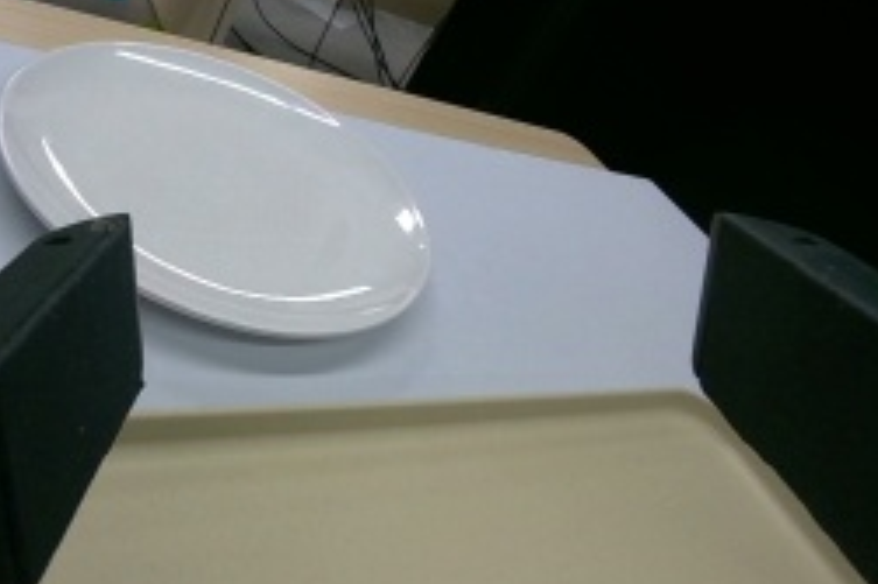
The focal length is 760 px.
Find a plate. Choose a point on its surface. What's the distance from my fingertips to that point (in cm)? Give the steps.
Where the fingertips would meet: pixel (424, 254), depth ~ 11.4 cm
Plate: pixel (152, 134), depth ~ 36.7 cm
Ahead = object depth - fingertip depth = 36.7 - 11.4 = 25.3 cm
Right of the fingertips ~ -11.0 cm
Down from the fingertips ~ -4.1 cm
Straight-line distance = sqrt(ahead**2 + right**2 + down**2) = sqrt(25.3**2 + (-11.0)**2 + (-4.1)**2) = 27.9 cm
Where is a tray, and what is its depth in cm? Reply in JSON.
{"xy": [578, 508], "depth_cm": 30.2}
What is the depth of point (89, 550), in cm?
19.9
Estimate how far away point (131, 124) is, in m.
0.36
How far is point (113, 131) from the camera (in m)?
0.35
